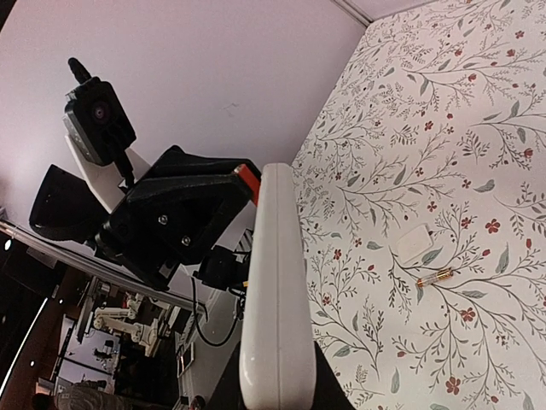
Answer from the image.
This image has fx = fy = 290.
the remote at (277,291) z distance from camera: 2.8 inches
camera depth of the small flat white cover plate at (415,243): 13.1 inches
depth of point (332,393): 2.5 inches
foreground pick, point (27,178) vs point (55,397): point (27,178)
